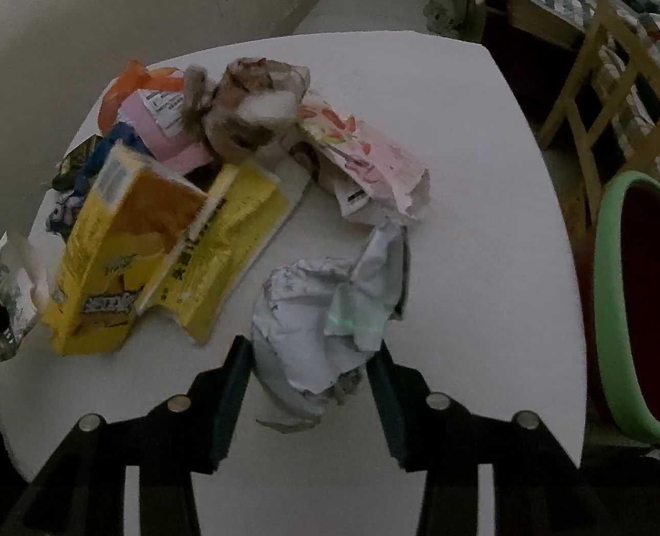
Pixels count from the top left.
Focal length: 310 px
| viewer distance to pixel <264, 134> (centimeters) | 15.1 |
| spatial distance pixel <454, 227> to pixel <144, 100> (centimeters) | 24.1 |
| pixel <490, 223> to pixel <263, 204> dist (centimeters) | 15.7 |
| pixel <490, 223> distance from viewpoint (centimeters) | 20.2 |
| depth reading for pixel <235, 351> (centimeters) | 10.4 |
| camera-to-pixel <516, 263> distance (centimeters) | 19.0 |
